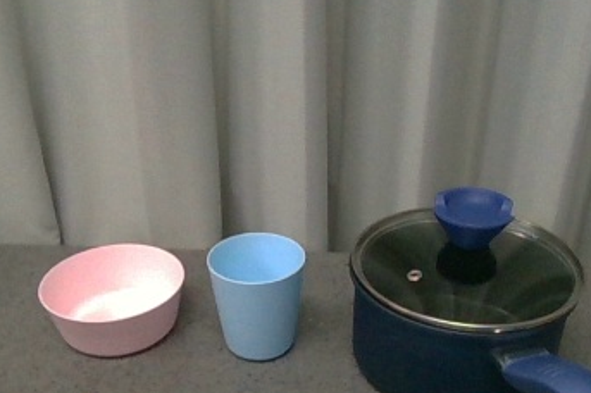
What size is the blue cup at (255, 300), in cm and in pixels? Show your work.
Actual span ≈ 10.5 cm
Edges: (255, 233), (255, 359)
Span in pixels = 359 - 233 = 126 px
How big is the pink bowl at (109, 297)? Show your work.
Actual span ≈ 11.6 cm
Edges: (40, 299), (180, 299)
Span in pixels = 180 - 40 = 140 px
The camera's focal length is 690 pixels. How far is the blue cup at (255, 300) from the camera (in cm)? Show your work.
Depth = focal length · actual span / span in pixels = 690 · 10.5 / 126 = 57.5 cm
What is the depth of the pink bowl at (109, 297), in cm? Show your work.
Depth = focal length · actual span / span in pixels = 690 · 11.6 / 140 = 57.2 cm
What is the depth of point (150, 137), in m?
0.648
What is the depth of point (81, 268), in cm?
61.3
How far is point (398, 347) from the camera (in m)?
0.486
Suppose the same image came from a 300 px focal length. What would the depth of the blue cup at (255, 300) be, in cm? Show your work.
Depth = focal length · actual span / span in pixels = 300 · 10.5 / 126 = 25.0 cm
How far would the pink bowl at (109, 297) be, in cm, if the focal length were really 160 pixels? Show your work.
Depth = focal length · actual span / span in pixels = 160 · 11.6 / 140 = 13.3 cm
